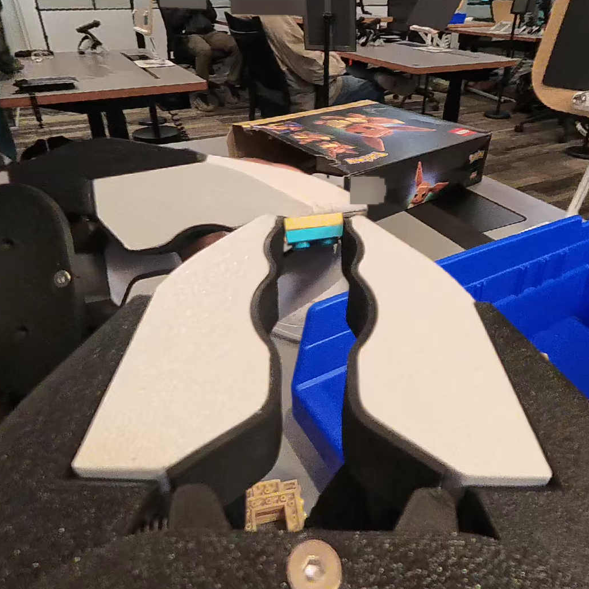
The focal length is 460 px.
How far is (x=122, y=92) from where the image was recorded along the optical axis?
5.672ft

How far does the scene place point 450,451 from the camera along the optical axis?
68 millimetres

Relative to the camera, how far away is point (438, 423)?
0.072 meters

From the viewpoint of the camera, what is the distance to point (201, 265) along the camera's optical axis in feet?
0.342

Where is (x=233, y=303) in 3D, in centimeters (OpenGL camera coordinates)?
(-1.2, -0.1, -9.4)

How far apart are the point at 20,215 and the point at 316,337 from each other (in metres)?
0.162

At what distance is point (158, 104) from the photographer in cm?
194.8

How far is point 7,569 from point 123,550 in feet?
0.047

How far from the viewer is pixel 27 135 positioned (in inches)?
135.89

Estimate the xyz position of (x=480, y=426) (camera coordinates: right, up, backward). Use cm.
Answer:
(2.9, -2.0, -7.2)

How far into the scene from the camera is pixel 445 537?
56 mm

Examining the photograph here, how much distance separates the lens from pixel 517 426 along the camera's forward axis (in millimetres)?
71

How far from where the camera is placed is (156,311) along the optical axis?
92 millimetres

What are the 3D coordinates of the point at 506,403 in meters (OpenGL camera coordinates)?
(0.034, -0.017, -0.075)
